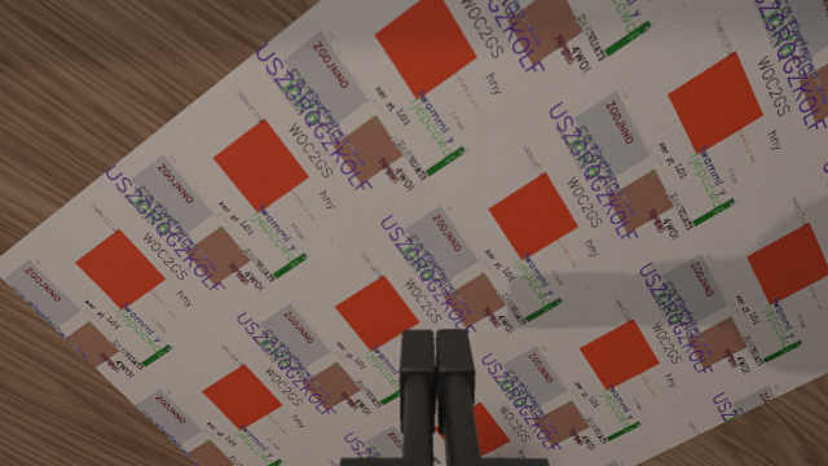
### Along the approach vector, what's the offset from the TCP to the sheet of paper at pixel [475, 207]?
32 millimetres

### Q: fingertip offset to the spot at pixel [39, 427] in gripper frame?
Left by 158 millimetres, down by 55 millimetres, forward by 31 millimetres

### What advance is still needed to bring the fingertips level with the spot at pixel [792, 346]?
33 millimetres

